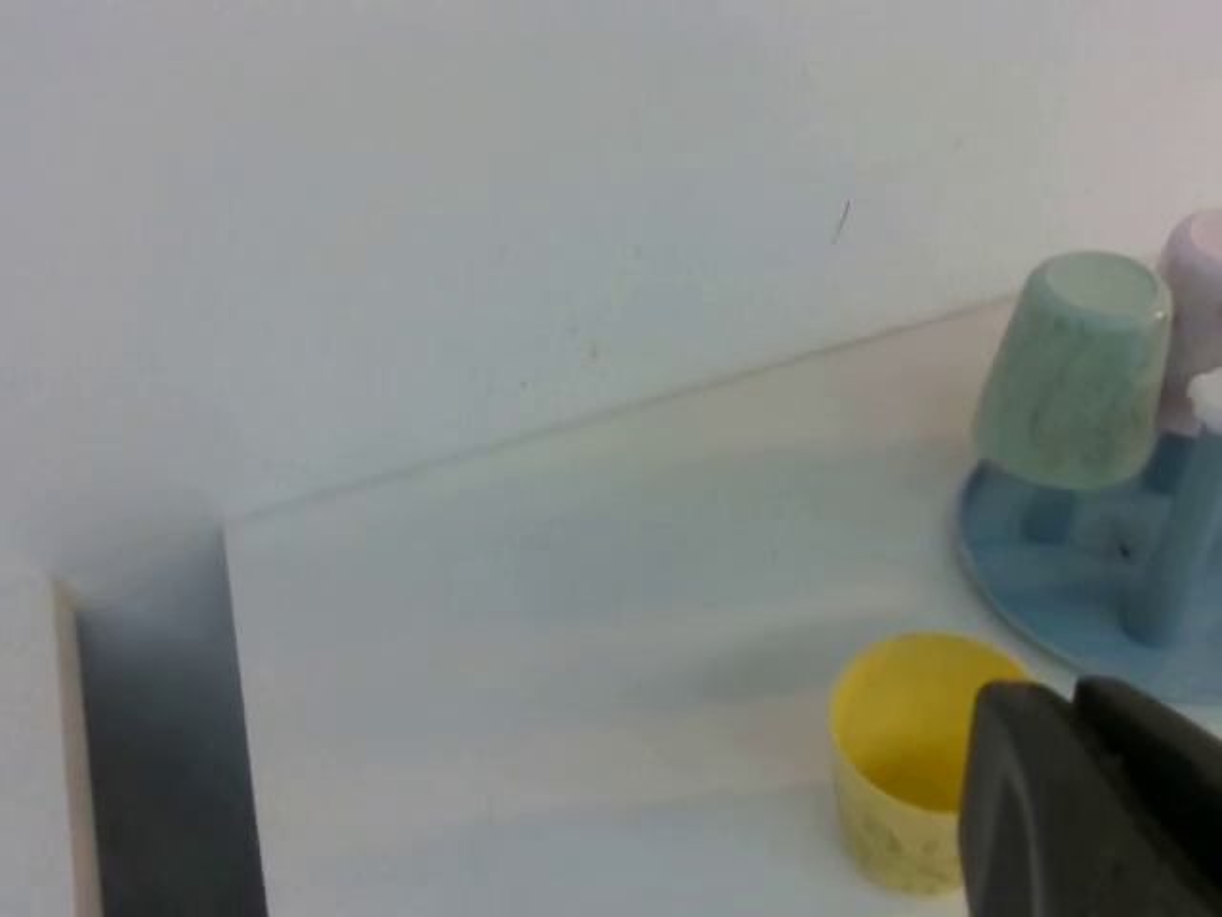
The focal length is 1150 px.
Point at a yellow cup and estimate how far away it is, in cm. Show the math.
Pixel: (917, 763)
Opposite edges: (868, 878), (944, 634)
Span in pixels = sqrt((944 - 868)^2 + (878 - 634)^2) = 256 px
Actual span ≈ 10.2 cm
Distance from the camera = focal length * actual span / span in pixels = 1150 * 10.2 / 256 = 45.8 cm
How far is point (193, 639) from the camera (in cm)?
70.7
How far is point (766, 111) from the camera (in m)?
0.59
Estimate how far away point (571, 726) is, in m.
0.54
